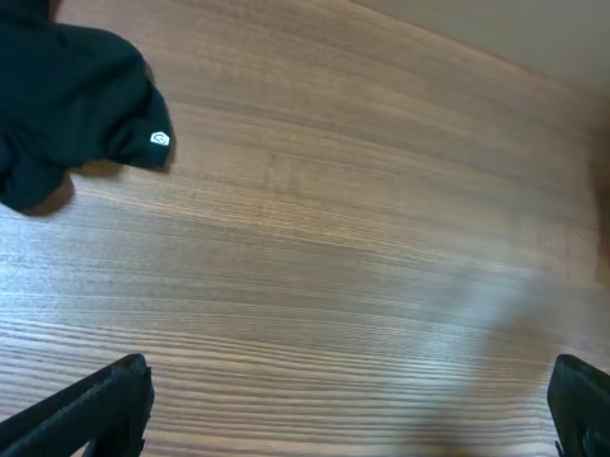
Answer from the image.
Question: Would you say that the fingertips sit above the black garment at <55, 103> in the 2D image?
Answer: No.

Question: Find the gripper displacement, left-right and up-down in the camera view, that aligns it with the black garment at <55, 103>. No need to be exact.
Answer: The move is 286mm to the left and 9mm up.

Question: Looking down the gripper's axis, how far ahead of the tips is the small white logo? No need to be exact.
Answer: Around 370mm to go.

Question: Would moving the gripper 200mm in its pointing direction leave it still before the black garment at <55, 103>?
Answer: yes

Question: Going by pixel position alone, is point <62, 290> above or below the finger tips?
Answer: Point <62, 290> appears above the finger tips in the image.

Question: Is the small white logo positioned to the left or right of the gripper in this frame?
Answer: That's left.

